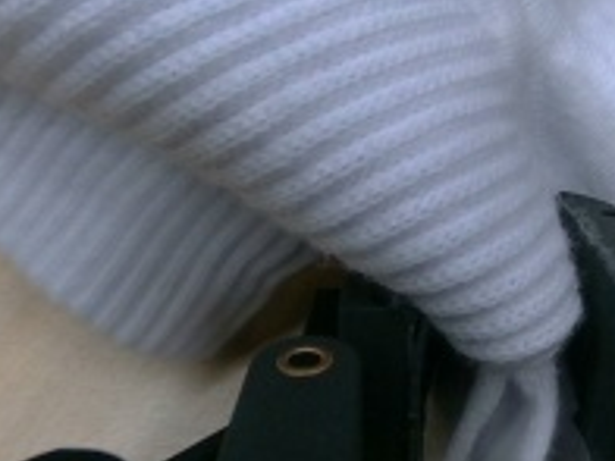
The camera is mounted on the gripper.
Input: Work out how far the spot at (509,189) is from the camera's viewpoint.
Output: 6.9 cm.
Input: Determine whether the fabric at (494,305) is positioned at a distance of less than 3 cm from the camera.
Output: No.
Input: Does the spot at (431,95) fall at a range of less than 9 cm from the camera?
Output: Yes.
Input: How far does the camera sit from the sock at (236,36)?
Output: 5.9 cm.
